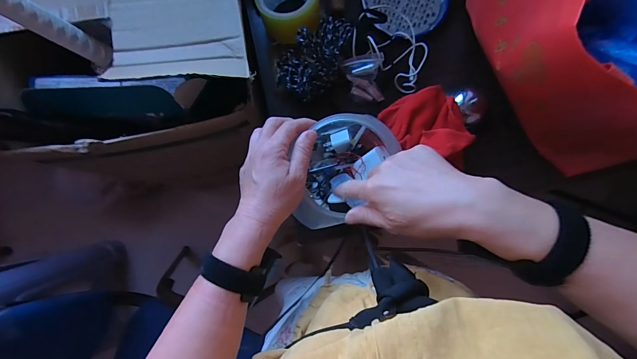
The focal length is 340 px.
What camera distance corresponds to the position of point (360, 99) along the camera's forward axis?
0.561 m

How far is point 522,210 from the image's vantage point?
267 mm

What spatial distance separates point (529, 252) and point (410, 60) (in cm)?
39.3

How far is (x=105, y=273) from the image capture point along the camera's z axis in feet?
3.685

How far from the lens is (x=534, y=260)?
10.17 inches

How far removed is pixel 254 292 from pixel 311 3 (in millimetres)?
431

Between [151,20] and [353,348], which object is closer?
[353,348]

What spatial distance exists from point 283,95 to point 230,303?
39.1 centimetres

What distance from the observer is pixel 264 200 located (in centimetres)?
34.1

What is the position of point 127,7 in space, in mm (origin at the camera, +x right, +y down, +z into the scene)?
(-275, -246, 475)

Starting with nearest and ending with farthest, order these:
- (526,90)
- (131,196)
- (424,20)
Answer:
1. (526,90)
2. (424,20)
3. (131,196)

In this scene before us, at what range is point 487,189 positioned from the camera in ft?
0.901

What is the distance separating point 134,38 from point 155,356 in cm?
41.3

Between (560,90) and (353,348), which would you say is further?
(560,90)

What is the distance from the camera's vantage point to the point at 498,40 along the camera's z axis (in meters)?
0.493

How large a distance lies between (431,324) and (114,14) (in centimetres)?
54.8

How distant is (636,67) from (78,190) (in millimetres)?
1327

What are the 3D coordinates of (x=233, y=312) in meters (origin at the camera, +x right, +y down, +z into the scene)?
(-0.081, 0.126, 0.317)

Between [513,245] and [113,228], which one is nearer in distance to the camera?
[513,245]

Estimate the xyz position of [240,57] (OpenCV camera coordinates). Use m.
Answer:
(-0.113, -0.174, 0.477)

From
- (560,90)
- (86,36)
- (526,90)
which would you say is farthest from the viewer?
(86,36)

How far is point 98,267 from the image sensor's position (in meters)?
1.097

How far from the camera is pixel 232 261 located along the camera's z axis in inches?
12.57
